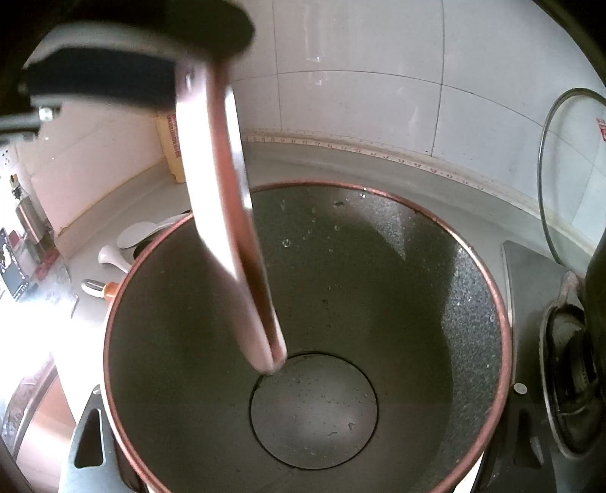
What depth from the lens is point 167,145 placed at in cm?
35.6

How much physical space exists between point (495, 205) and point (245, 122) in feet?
1.697

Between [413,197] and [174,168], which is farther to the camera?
[174,168]

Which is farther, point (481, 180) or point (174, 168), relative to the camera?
point (174, 168)

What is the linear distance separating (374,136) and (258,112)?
0.252m

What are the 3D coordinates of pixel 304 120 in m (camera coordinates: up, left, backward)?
(0.270, 0.002, -0.380)

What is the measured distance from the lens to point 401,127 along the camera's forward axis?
0.300m

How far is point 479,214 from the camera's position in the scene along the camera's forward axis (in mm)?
287

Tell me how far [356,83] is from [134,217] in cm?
44.6

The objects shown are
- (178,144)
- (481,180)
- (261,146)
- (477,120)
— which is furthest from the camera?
(261,146)

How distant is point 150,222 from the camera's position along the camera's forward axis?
0.314 m

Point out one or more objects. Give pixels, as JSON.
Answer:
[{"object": "red pan", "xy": [303, 341]}]

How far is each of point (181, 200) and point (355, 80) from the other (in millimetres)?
356

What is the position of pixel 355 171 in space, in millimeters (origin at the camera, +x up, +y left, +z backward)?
(159, -86, -372)

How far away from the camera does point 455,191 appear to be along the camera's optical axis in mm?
293

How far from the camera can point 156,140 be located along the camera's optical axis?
0.379 metres

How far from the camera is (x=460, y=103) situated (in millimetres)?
220

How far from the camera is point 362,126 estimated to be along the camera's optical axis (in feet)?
1.096
